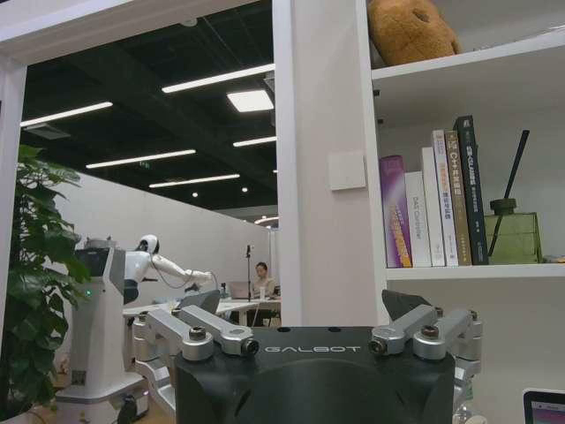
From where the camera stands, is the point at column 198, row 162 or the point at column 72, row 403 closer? the point at column 72, row 403
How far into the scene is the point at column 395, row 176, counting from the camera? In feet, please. about 2.1 feet
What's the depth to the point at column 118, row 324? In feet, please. about 8.3 feet
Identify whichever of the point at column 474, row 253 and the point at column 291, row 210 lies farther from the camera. the point at column 291, row 210
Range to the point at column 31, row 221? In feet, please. about 6.7 feet
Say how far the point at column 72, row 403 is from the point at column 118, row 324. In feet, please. about 1.8 feet
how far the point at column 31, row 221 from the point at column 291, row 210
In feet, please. about 6.2 feet
